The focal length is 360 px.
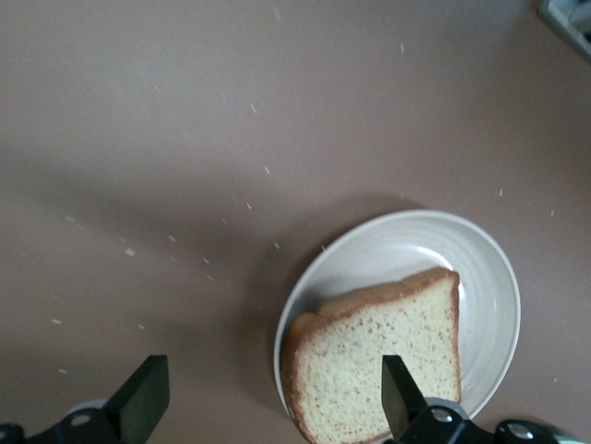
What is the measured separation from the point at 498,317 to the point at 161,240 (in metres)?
0.27

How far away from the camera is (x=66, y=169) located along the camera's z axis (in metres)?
0.22

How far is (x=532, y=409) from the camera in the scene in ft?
1.15

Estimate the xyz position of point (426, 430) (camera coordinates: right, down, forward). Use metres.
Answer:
(0.035, 0.056, 0.096)

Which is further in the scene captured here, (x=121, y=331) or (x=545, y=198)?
(x=545, y=198)

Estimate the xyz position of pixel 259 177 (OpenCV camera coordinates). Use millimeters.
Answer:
(-24, -30, 244)

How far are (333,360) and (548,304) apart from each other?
22.6 cm

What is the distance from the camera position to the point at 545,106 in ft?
0.93

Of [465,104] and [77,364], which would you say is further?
[465,104]

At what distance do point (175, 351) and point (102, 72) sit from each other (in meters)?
0.19

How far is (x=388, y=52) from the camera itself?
0.812 ft

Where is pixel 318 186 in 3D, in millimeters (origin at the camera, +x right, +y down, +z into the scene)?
(16, -25, 255)

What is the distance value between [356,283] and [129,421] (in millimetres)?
181

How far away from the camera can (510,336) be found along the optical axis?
0.972ft

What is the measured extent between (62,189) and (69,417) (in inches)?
6.19

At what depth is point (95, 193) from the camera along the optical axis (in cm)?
22.3

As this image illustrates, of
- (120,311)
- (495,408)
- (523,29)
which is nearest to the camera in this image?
(120,311)

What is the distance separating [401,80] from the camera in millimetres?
254

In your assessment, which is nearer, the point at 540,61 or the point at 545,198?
the point at 540,61

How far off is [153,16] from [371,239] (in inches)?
7.67

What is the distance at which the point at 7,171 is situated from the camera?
210 millimetres

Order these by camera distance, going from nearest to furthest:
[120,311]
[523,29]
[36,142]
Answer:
[36,142] → [120,311] → [523,29]

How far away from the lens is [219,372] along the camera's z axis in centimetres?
26.5
